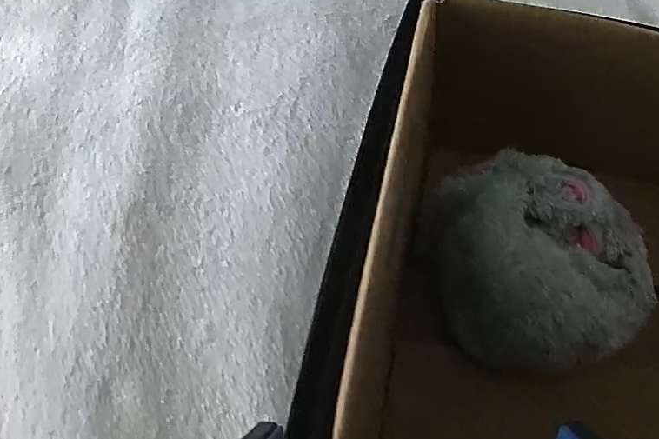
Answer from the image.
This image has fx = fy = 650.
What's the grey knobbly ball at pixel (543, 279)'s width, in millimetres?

Somewhere near 78 millimetres.

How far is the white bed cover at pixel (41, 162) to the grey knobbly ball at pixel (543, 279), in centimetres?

Around 29 centimetres.

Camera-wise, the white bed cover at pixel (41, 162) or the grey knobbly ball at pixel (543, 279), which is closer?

Closer: the grey knobbly ball

